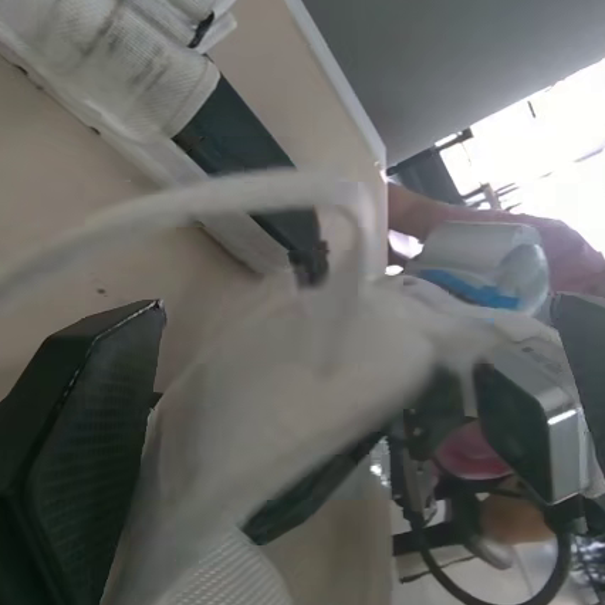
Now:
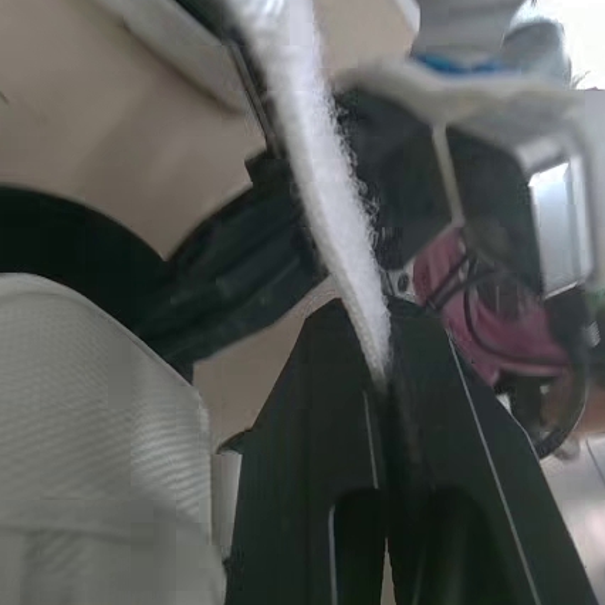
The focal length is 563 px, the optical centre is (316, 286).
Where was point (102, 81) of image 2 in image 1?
[166, 262]
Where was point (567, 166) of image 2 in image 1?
[574, 413]
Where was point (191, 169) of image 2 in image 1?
[229, 337]
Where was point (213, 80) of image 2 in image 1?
[247, 252]
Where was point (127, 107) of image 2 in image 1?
[184, 284]
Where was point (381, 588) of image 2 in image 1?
on the gripper
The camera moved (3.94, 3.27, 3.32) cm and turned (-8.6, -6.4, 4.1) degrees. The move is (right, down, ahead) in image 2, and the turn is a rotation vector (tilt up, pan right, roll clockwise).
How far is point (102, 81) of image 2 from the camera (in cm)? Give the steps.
Same point in image 1: (166, 262)
Lens distortion: small
With the camera's turn undone = (166, 262) rotated by (8.6, 6.4, -4.1) degrees = (226, 186)
Disparity in x = 226 − 102 = 124 px
Pixels from centre = 226 − 316 = -90 px
Depth = (focal length × move right − pixels from centre × move ahead) / disparity = (563 × 3.94 − (-90) × 3.32) / 124 = (2218.22 − (-298.8)) / 124 = 2517.02 / 124 = 20.3 cm
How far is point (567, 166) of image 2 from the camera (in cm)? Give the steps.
Same point in image 1: (574, 413)
Lens distortion: small
With the camera's turn undone = (574, 413) rotated by (8.6, 6.4, -4.1) degrees = (654, 310)
Disparity in y = 310 − 166 = 144 px
Pixels from centre = 310 − 286 = 24 px
Depth = (focal length × move down − pixels from centre × move ahead) / disparity = (563 × 3.27 − 24 × 3.32) / 144 = (1841.01 − 79.68) / 144 = 1761.33 / 144 = 12.2 cm
